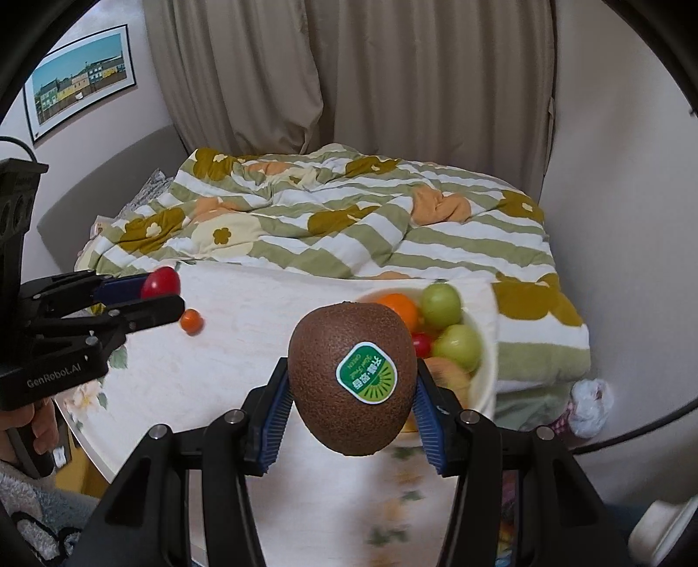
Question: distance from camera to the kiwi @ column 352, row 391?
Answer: Maybe 3.3 inches.

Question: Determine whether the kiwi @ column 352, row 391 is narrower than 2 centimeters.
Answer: No.

